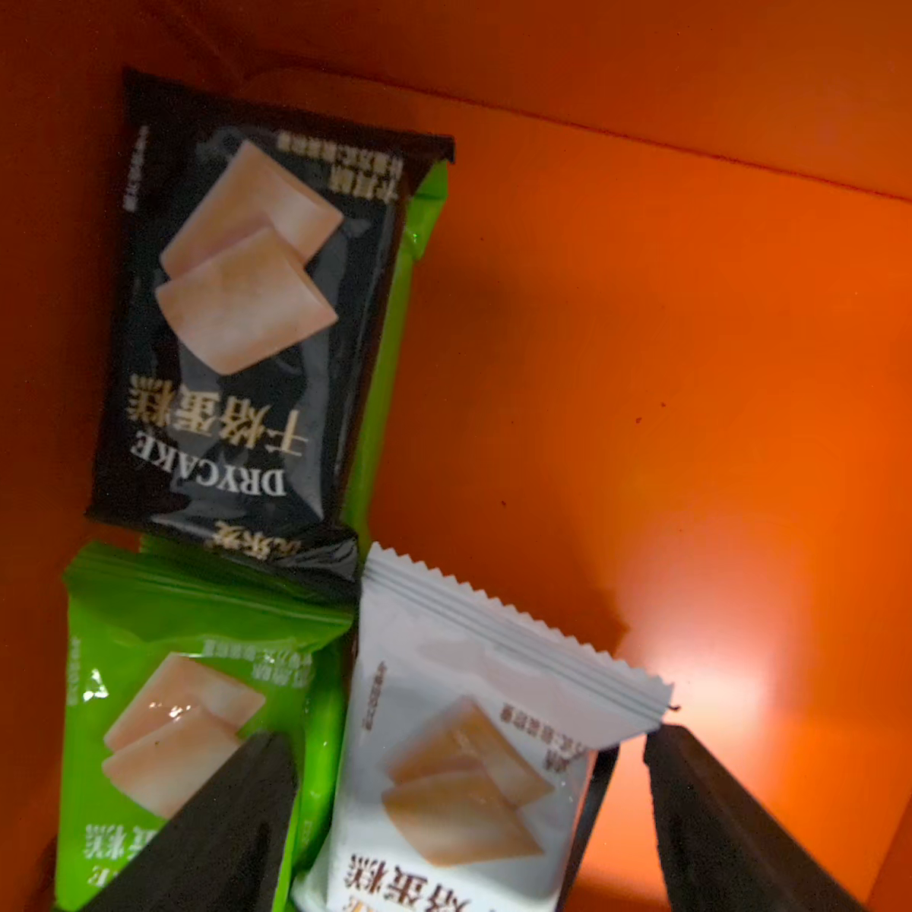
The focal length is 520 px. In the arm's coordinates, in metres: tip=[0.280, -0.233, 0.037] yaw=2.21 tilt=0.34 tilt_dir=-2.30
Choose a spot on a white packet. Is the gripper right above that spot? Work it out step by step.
White packet: at (488, 707)
Where the gripper would land: (461, 749)
Gap right in the image ≈ 0.005 m
Gap up in the image ≈ 0.012 m
Image right, in the arm's axes = (cos(yaw), sin(yaw)) = (cos(2.21), sin(2.21)) = (-0.597, 0.803)
Image up, in the arm's axes = (-sin(yaw), cos(yaw)) = (-0.803, -0.597)
Move = gap right * image right + gap up * image up = 0.005 * (-0.597, 0.803) + 0.012 * (-0.803, -0.597) = (-0.013, -0.003) m
Goal = tip + move = (0.280, -0.233) + (-0.013, -0.003) = (0.267, -0.236) m
Distance to move = sqrt((-0.013)^2 + (-0.003)^2) = 0.013 m
Lined up (within 0.02 m)? 0.013 < 0.02, so yes
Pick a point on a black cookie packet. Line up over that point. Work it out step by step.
Black cookie packet: at (270, 201)
Where the gripper would land: (461, 749)
Gap right in the image ≈ -0.029 m
Gap up in the image ≈ 0.090 m
Image right, in the arm's axes = (cos(yaw), sin(yaw)) = (cos(2.21), sin(2.21)) = (-0.597, 0.803)
Image up, in the arm's axes = (-sin(yaw), cos(yaw)) = (-0.803, -0.597)
Move = gap right * image right + gap up * image up = -0.029 * (-0.597, 0.803) + 0.090 * (-0.803, -0.597) = (-0.055, -0.077) m
Goal = tip + move = (0.280, -0.233) + (-0.055, -0.077) = (0.225, -0.310) m
Distance to move = sqrt((-0.055)^2 + (-0.077)^2) = 0.095 m
Lined up before moving (within 0.02 m)? 0.095 >= 0.02, so no
